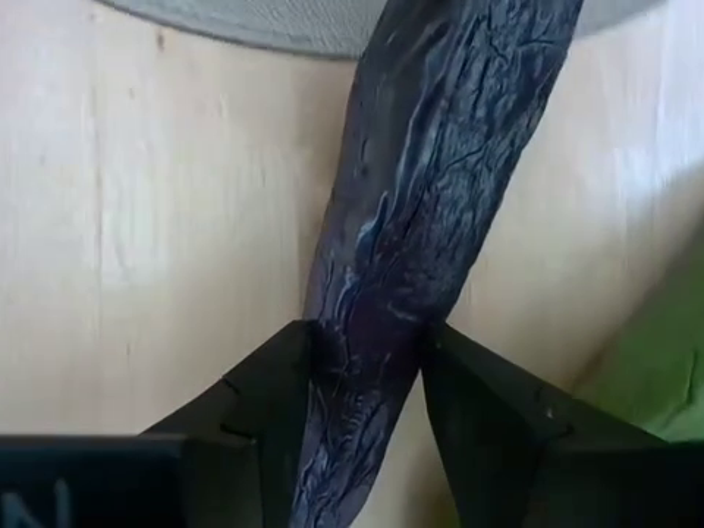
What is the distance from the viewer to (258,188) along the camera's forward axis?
0.11 meters

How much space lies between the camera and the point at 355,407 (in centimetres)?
10.0

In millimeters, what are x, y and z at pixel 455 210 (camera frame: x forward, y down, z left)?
(92, -10, -19)

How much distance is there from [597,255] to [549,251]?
0.041 feet

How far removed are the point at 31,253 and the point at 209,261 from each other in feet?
0.13

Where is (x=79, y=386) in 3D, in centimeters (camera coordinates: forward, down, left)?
(10.4, 2.8, 6.3)

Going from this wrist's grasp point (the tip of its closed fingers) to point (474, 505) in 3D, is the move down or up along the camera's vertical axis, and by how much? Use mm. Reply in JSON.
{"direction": "down", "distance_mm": 20}

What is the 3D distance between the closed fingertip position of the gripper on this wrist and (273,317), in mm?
22

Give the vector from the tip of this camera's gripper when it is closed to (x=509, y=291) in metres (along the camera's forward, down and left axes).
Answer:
(0.010, -0.013, -0.037)

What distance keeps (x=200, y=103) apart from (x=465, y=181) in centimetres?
6.0

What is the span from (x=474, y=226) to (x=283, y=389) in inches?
1.88

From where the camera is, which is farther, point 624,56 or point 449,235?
point 624,56

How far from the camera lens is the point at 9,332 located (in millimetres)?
101

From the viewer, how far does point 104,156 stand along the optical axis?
0.10 m

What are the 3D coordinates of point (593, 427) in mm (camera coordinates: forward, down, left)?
(65, 22, -32)

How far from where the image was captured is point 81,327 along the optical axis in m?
0.10

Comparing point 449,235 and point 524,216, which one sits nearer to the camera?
point 449,235

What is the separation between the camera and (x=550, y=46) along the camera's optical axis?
0.282ft

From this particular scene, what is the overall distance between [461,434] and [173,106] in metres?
0.09

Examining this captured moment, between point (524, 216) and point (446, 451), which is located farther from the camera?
point (524, 216)

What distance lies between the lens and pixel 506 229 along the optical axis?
0.389ft

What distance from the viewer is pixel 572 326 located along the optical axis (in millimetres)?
123

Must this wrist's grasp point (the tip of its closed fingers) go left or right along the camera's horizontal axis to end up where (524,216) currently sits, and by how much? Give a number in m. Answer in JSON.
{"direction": "right", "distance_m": 0.040}

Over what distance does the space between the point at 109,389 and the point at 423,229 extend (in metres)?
0.08

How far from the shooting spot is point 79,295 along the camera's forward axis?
0.10 m
